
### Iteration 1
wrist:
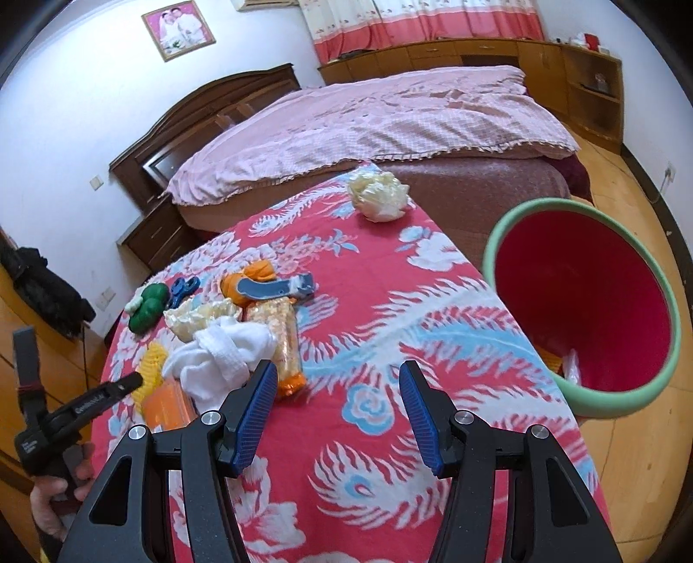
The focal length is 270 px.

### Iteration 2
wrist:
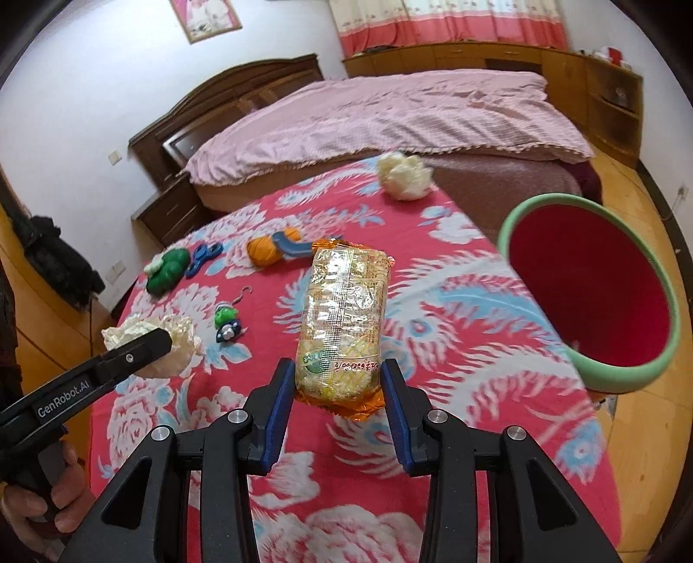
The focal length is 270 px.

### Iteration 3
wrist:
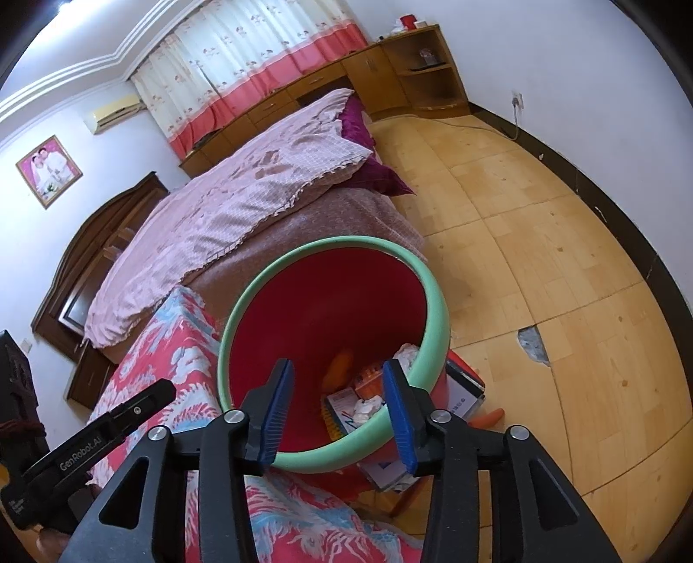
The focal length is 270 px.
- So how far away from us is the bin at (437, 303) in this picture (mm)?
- 188 millimetres or so.
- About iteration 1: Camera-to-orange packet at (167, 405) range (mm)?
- The camera is 130 millimetres from the orange packet at (167, 405).
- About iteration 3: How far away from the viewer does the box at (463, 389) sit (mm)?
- Looks like 359 millimetres.
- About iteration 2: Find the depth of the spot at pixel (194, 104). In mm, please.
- Somewhere near 1410 millimetres.
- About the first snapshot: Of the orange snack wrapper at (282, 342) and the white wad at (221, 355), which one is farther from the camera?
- the orange snack wrapper
